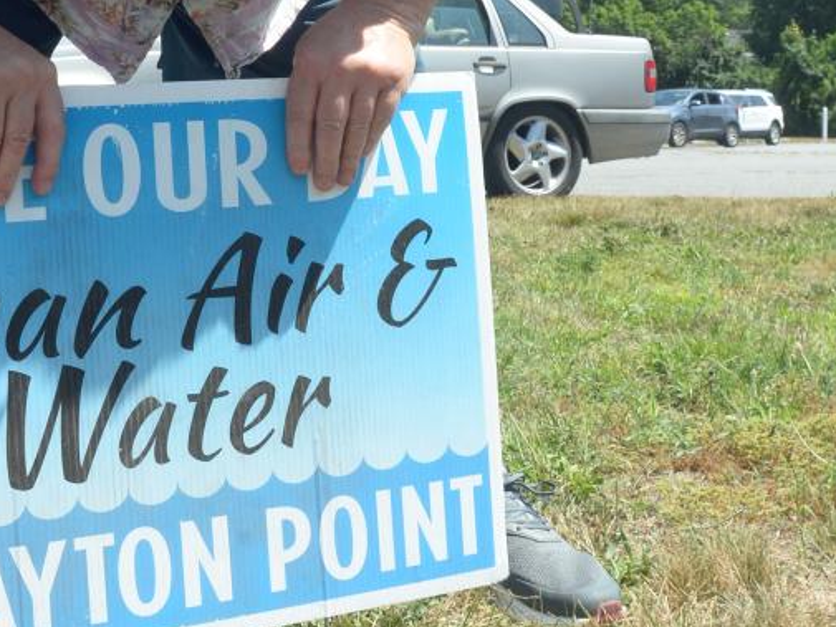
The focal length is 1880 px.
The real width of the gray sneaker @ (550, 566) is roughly 0.09 meters.
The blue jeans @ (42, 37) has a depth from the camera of 1.83 meters.
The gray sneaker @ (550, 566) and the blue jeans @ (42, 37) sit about 0.68 meters from each other.
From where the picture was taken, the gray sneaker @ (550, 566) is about 1.69 meters away.
